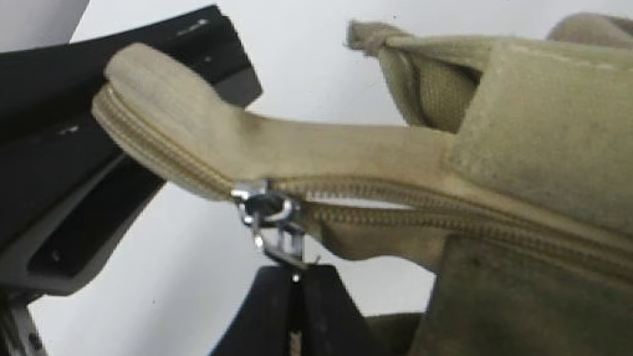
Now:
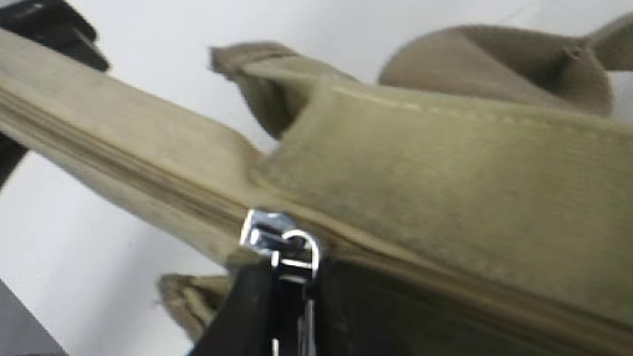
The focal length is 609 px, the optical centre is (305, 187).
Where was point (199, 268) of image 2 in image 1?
hidden
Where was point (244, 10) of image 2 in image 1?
[303, 65]
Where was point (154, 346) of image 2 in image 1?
out of view
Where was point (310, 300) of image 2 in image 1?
moved
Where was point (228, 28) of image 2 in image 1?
[285, 82]
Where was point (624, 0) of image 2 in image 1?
out of view
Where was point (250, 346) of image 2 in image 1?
on the gripper
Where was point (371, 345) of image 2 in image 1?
on the gripper
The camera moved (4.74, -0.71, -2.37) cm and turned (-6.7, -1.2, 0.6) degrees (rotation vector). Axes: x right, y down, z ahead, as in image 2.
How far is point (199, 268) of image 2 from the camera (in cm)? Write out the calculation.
Match in image 1: hidden, so can't triangulate
Depth by eye: about 41.2 cm
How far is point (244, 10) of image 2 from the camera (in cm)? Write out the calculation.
Match in image 1: (303, 65)
Lens distortion: small
Corrected for the turn = (303, 65) rotated by (6.7, 1.2, -0.6) degrees = (314, -11)
Disparity in x = 314 - 244 = 70 px
Pixels from centre = 314 - 305 = 9 px
Depth = (focal length * move right - pixels from centre * move ahead) / disparity = (609 * 4.74 - 9 * (-2.37)) / 70 = (2886.66 - (-21.33)) / 70 = 2907.99 / 70 = 41.5 cm
